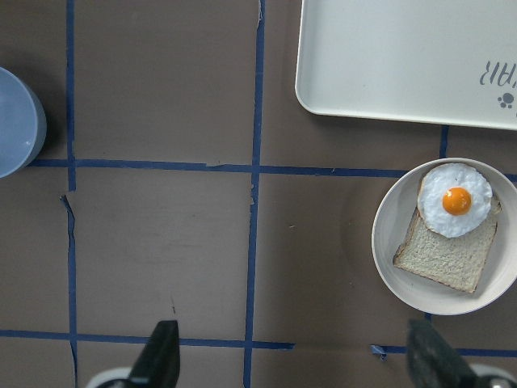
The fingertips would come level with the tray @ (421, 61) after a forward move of 336 mm.
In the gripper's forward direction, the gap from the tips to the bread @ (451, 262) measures 312 mm.
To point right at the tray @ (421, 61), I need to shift 187 mm to the right and 190 mm up.
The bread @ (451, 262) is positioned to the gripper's right.
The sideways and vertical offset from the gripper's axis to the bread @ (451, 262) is 227 mm to the right and 63 mm down.
